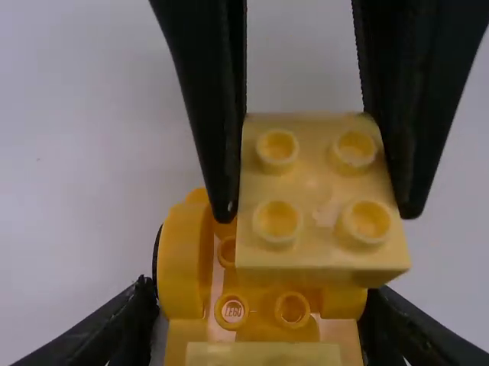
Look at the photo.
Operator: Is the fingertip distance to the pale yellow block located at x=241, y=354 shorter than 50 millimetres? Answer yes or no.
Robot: yes
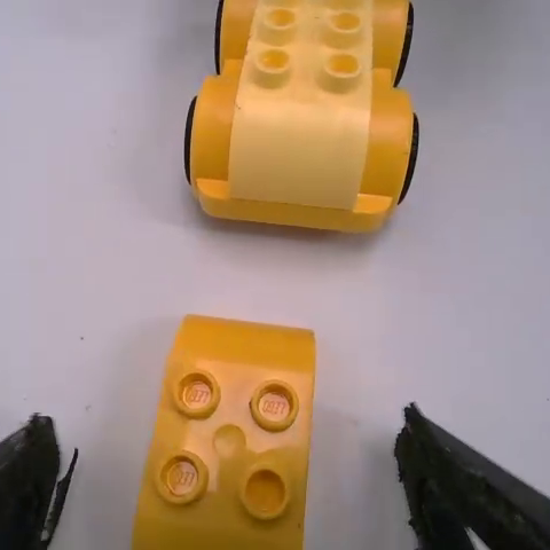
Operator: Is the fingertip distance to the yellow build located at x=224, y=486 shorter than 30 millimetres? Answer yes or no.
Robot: yes
